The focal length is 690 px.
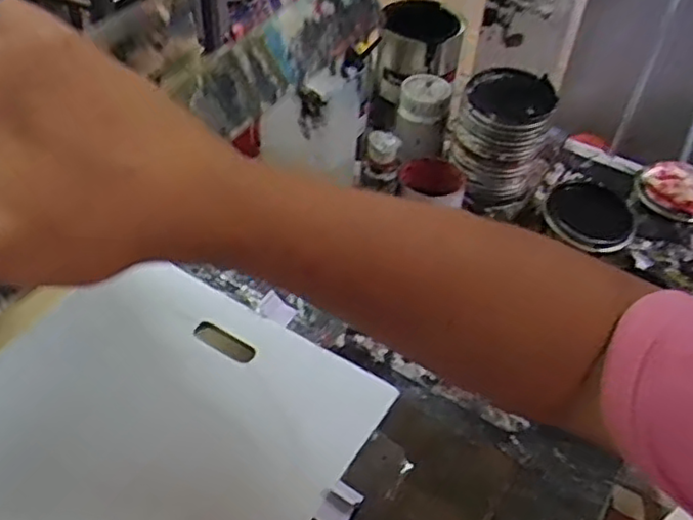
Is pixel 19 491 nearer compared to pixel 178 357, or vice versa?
pixel 19 491

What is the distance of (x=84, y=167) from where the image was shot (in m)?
0.24

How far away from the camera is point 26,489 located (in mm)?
591

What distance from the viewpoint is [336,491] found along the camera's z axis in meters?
0.60

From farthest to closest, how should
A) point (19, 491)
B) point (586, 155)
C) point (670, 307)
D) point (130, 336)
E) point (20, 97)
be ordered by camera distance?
1. point (586, 155)
2. point (130, 336)
3. point (19, 491)
4. point (670, 307)
5. point (20, 97)

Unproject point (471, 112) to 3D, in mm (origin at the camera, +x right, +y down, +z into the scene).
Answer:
(141, -167, 779)

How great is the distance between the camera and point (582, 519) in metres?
0.60

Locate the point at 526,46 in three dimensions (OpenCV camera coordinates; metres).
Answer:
(0.221, -0.262, 0.847)

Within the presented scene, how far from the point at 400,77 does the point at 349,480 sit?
51.1cm

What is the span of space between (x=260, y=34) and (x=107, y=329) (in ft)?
1.31

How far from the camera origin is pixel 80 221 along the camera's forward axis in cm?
23.4

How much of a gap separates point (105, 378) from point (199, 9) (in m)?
1.77

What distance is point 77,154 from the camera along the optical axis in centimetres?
23.5

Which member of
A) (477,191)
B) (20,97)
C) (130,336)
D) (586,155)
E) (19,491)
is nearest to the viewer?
(20,97)

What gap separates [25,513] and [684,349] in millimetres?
531

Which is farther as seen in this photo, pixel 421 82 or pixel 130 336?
pixel 421 82

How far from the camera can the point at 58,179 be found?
0.752 ft

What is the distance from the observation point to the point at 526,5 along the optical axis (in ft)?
2.67

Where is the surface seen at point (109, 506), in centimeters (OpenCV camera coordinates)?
(-19.9, 20.6, 56.8)

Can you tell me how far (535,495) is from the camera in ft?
2.03

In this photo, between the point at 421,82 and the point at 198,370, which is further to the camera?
the point at 421,82

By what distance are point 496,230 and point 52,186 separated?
0.683 ft

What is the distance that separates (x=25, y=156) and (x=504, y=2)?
2.332 feet
